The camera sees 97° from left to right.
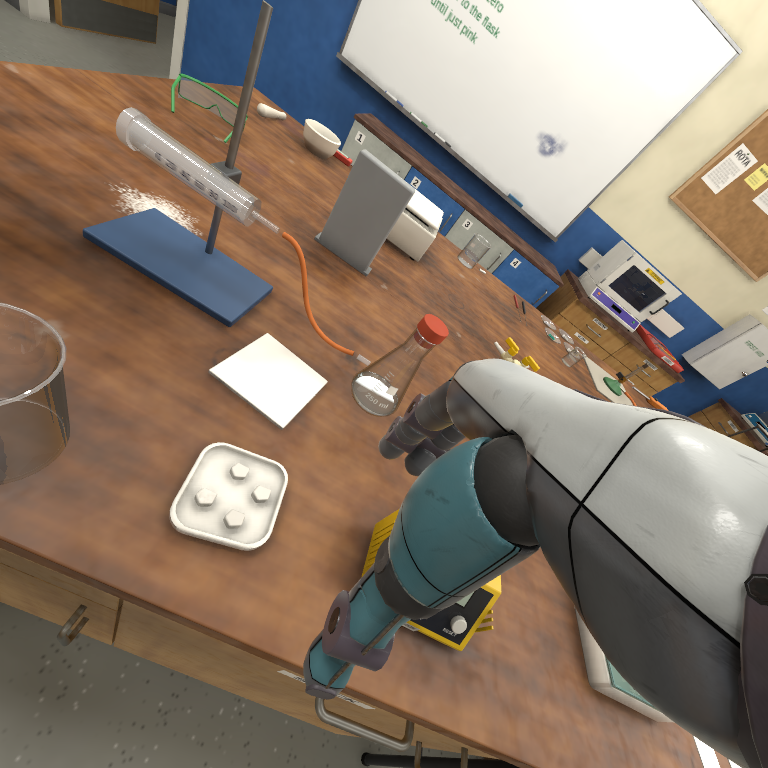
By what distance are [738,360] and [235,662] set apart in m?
3.544

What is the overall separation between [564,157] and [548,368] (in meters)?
1.869

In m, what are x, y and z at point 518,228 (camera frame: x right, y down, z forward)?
(0.971, -1.122, 2.425)

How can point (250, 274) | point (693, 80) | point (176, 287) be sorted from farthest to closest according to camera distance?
point (693, 80), point (250, 274), point (176, 287)

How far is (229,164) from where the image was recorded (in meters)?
0.414

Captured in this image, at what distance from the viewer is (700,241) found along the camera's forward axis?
223.4cm

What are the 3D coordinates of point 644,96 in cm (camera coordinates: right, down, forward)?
(145.3, -160.3, 187.4)

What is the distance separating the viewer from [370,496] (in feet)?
1.358

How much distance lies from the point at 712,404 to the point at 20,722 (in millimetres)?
4281

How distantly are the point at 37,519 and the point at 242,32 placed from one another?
301.5cm

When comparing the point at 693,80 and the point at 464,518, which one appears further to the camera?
the point at 693,80

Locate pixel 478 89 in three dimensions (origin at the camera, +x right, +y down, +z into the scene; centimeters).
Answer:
(56.4, -175.9, 200.7)

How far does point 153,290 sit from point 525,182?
8.233 feet

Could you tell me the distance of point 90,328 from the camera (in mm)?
353

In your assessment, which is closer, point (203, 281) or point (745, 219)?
point (203, 281)

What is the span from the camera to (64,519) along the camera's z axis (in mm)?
256

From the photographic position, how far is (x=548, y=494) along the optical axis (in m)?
0.076

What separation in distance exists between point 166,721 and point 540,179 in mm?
3001

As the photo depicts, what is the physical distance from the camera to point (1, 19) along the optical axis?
211.9 cm

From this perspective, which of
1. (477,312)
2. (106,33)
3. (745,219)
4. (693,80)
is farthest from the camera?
(106,33)

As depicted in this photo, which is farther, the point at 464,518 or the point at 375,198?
the point at 375,198

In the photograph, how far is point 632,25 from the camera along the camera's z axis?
5.672ft

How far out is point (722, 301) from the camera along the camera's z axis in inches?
95.36
